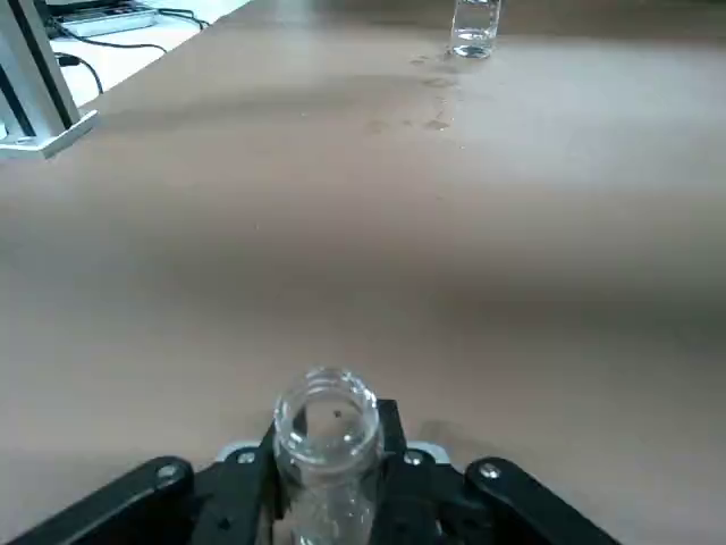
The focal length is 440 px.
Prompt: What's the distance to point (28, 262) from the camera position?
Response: About 24.8 centimeters.

